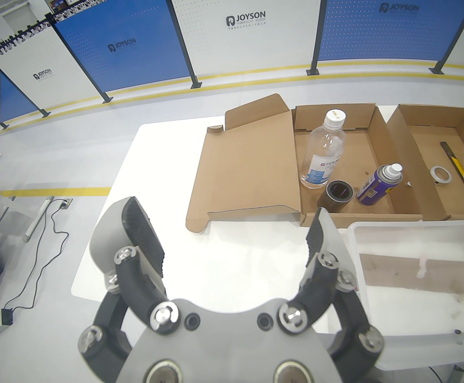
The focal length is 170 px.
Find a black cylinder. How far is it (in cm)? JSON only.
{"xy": [337, 194], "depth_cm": 34.4}
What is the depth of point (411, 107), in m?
0.410
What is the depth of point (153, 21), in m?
1.740
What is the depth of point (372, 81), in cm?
174.2
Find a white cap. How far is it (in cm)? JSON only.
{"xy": [334, 120], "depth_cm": 27.1}
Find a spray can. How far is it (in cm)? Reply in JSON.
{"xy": [387, 176], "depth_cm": 29.6}
